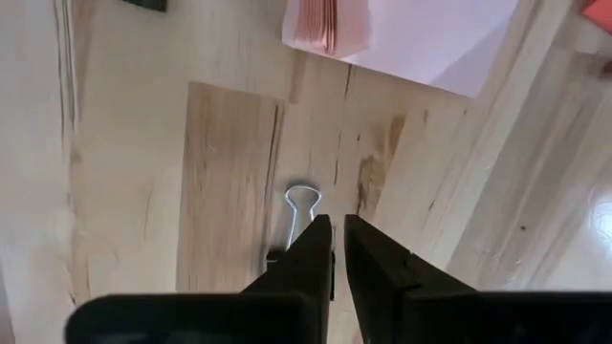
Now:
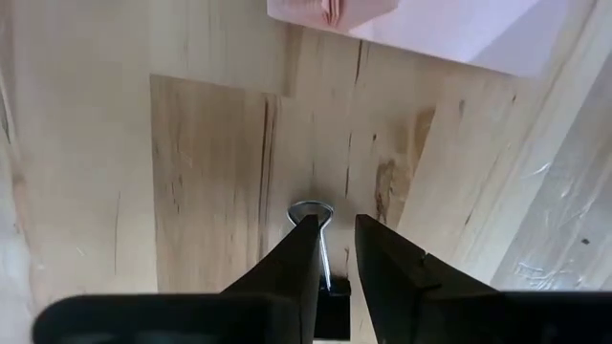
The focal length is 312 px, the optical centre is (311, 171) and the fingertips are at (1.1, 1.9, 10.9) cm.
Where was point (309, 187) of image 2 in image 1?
[306, 175]
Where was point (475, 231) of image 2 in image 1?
[438, 215]
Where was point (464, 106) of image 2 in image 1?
[427, 116]
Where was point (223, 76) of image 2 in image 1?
[245, 85]
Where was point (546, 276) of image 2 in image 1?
[494, 257]
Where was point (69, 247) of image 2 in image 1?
[108, 217]
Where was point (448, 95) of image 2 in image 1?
[415, 107]
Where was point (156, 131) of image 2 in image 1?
[189, 126]
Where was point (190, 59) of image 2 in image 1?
[221, 71]
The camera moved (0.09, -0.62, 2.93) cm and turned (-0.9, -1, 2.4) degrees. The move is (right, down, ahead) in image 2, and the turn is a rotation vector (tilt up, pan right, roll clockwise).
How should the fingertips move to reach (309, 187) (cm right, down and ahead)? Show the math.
Same point in image 1: (306, 175)
Lens distortion: small
With the camera's turn undone = (306, 175) rotated by (0.9, 1, -2.4) degrees = (312, 170)
Shift in y = 170 - 187 = -17 px
Pixels from centre = 170 - 171 = -1 px
Depth = (focal length * move down - pixels from centre * move ahead) / shift = (312 * (-0.62) - (-1) * 2.93) / (-17) = (-193.44 - (-2.93)) / (-17) = -190.51 / (-17) = 11.2 cm
Right of the camera = (x - centre x) * depth / focal length = (309 - 311) * 11.2 / 312 = -0.1 cm
Down from the camera = (y - centre y) * depth / focal length = (187 - 171) * 11.2 / 312 = 0.6 cm
Offset = (right, down, depth) - fingertips = (-0.1, 0.6, 11.2) - (1.1, 1.9, 10.9) = (-1.2, -1.3, 0.3) cm
Between the fingers? maybe
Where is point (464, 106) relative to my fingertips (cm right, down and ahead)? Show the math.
Same point in image 1: (427, 116)
Lens distortion: small
With the camera's turn undone = (427, 116) rotated by (0.9, 1, -2.4) degrees = (431, 106)
Shift in x = 431 - 464 = -33 px
Pixels from centre = 431 - 311 = 120 px
Depth = (focal length * move right - pixels from centre * move ahead) / shift = (312 * 0.09 - 120 * 2.93) / (-33) = (28.08 - 351.6) / (-33) = -323.52 / (-33) = 9.8 cm
Right of the camera = (x - centre x) * depth / focal length = (464 - 311) * 9.8 / 312 = 4.8 cm
Down from the camera = (y - centre y) * depth / focal length = (106 - 171) * 9.8 / 312 = -2.0 cm
Offset = (right, down, depth) - fingertips = (4.8, -2.0, 9.8) - (1.1, 1.9, 10.9) = (3.7, -3.9, -1.1) cm
Between the fingers? no
